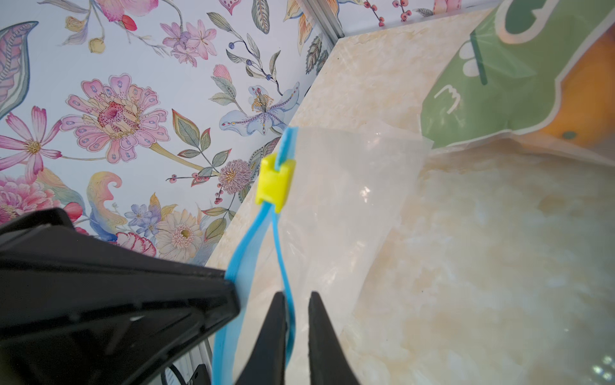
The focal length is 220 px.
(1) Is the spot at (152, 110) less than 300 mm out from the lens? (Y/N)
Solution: N
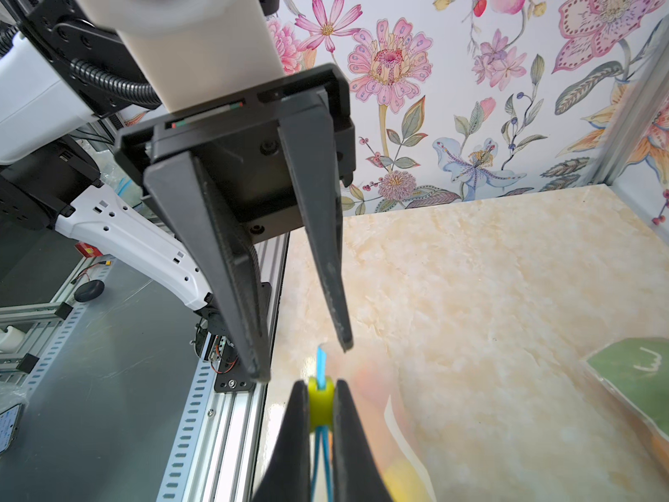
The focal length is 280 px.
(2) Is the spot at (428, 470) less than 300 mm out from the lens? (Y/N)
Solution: N
